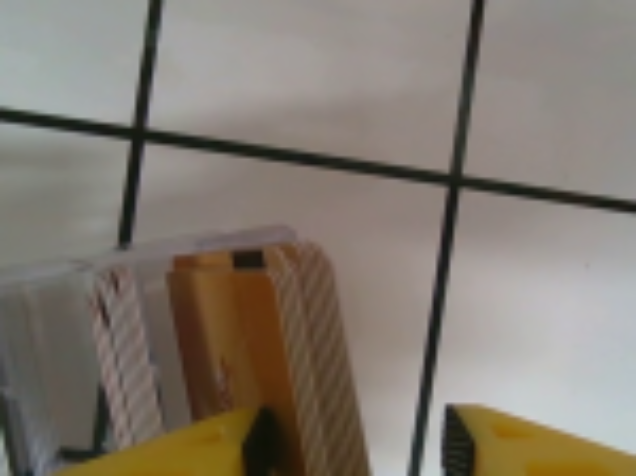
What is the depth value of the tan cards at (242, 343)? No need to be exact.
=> about 100mm
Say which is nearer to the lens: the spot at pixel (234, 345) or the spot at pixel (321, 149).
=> the spot at pixel (234, 345)
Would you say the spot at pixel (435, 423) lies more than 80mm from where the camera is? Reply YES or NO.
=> YES
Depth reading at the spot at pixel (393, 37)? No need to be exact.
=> about 165mm
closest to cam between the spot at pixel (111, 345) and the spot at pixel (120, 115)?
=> the spot at pixel (111, 345)
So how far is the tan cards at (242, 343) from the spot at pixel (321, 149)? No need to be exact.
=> about 82mm
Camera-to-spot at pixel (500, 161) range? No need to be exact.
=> about 167mm
